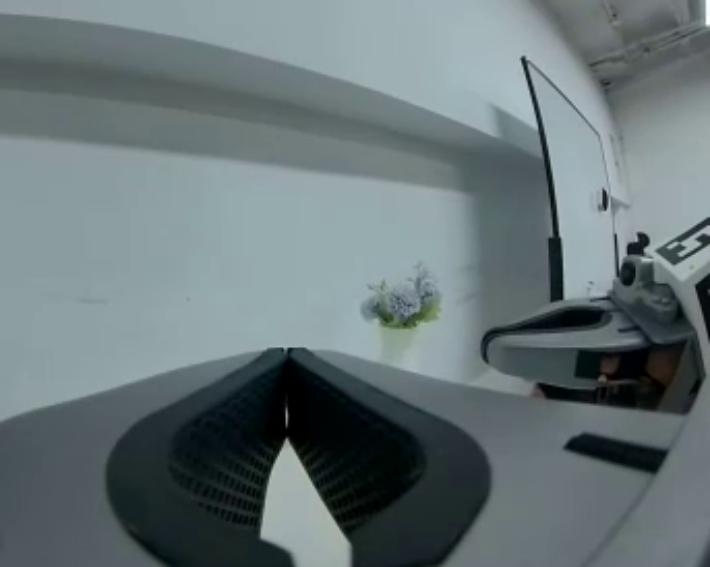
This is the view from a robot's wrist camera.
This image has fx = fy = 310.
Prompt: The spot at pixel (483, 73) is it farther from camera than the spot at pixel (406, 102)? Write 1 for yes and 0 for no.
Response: 1

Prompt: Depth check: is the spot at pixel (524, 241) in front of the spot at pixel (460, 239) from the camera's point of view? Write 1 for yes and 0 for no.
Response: 0

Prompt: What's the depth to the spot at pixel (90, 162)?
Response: ~0.395 metres

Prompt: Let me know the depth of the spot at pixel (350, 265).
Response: ~0.779 metres

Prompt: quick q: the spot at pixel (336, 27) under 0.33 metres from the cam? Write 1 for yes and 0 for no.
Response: 0

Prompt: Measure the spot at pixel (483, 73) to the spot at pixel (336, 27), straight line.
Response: ~0.653 metres

